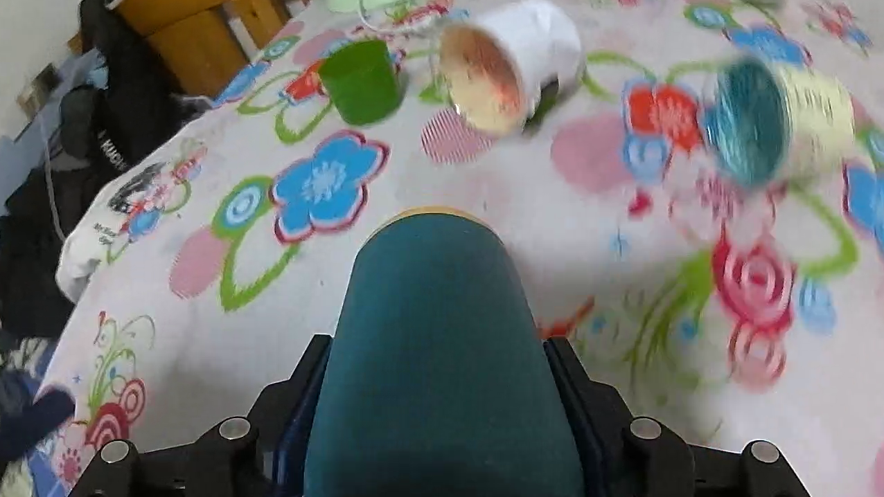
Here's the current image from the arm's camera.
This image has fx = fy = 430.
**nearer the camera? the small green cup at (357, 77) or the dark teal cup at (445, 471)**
The dark teal cup.

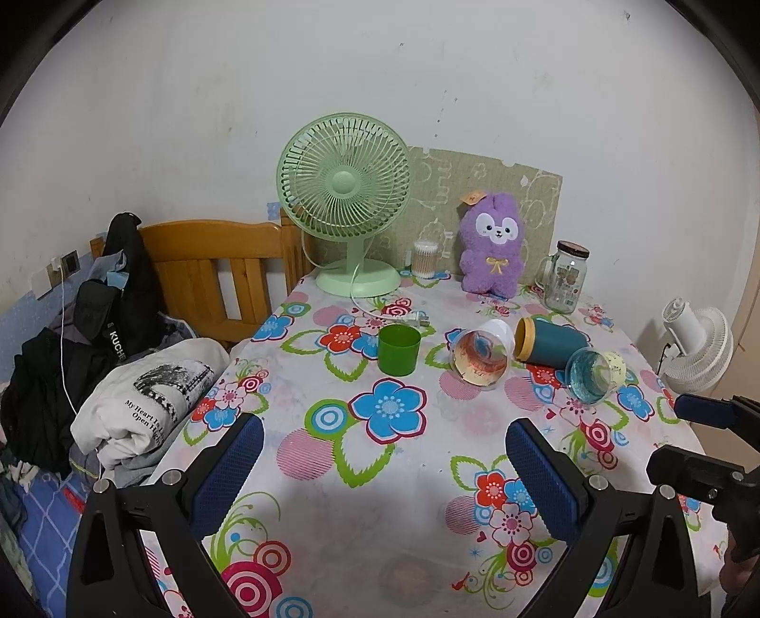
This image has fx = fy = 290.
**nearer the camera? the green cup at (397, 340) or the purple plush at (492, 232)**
The green cup.

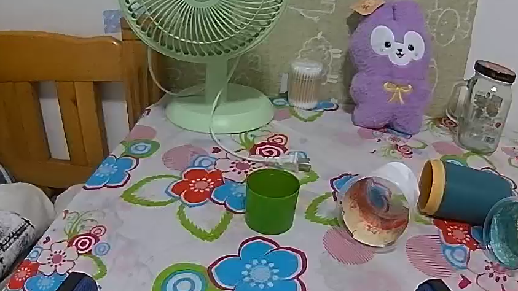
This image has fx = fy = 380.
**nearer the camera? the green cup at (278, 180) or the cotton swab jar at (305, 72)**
The green cup.

